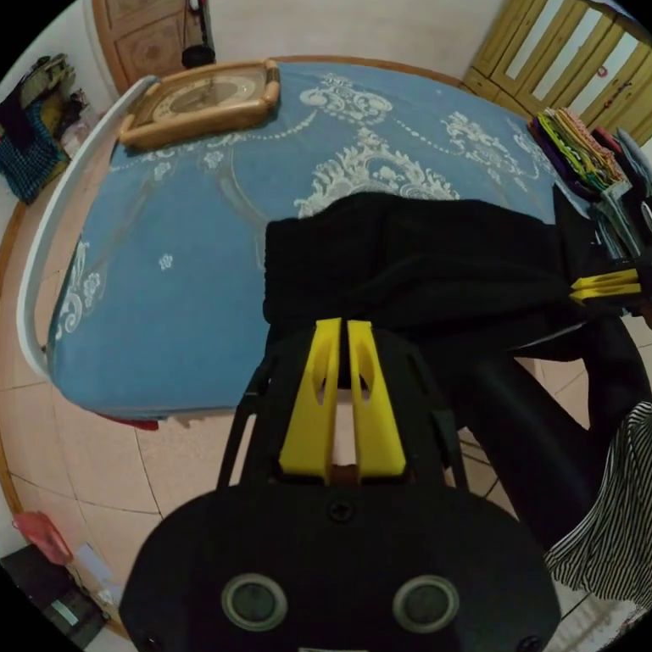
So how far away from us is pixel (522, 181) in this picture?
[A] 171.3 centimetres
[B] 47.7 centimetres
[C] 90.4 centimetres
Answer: B
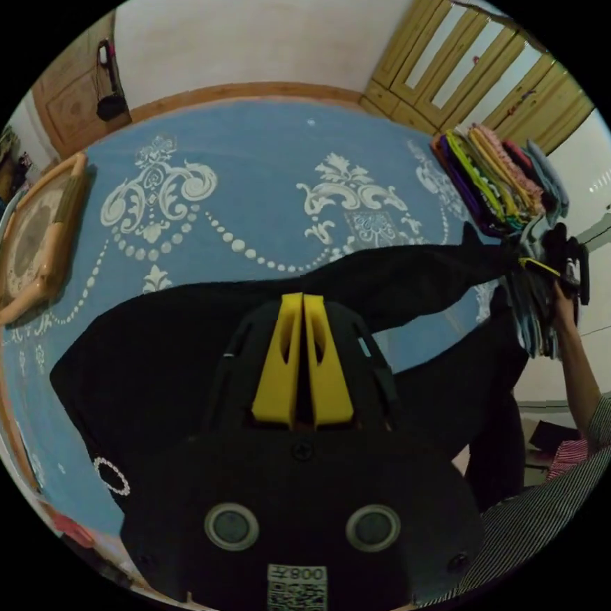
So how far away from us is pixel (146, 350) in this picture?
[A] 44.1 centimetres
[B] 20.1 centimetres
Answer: B
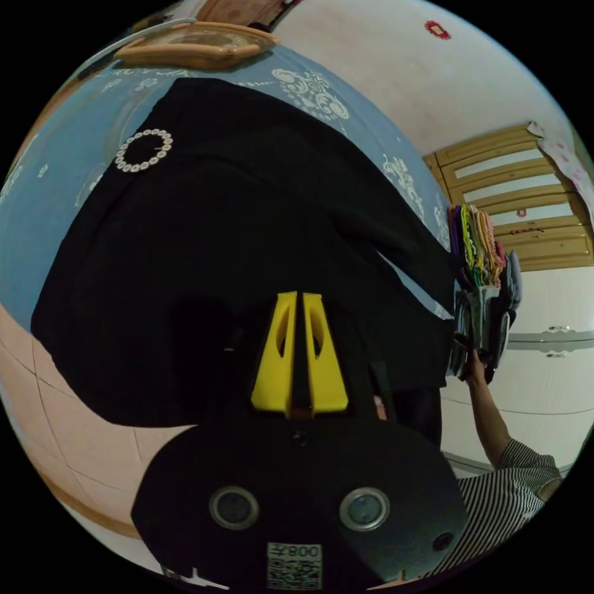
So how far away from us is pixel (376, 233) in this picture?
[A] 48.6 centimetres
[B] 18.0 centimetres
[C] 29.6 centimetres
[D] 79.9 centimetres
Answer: C
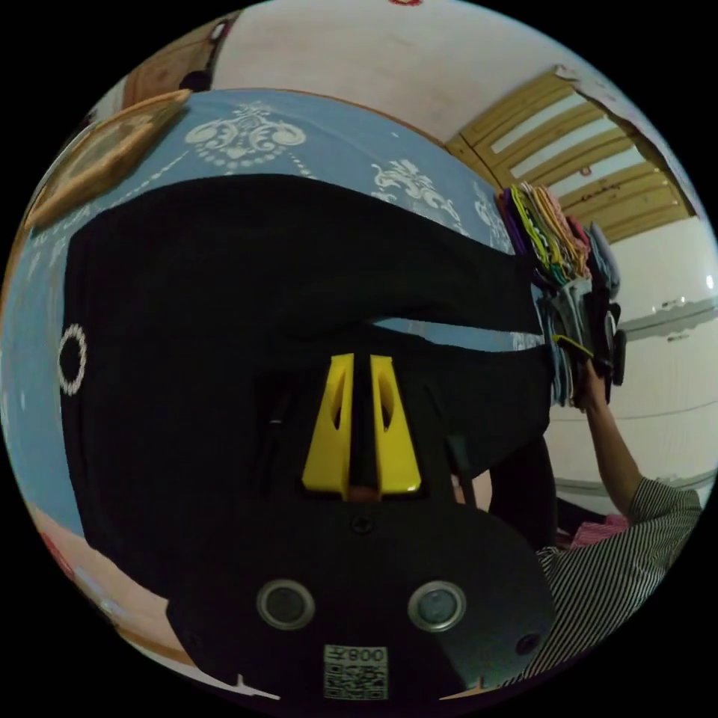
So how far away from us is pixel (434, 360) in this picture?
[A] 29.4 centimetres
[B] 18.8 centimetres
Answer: A
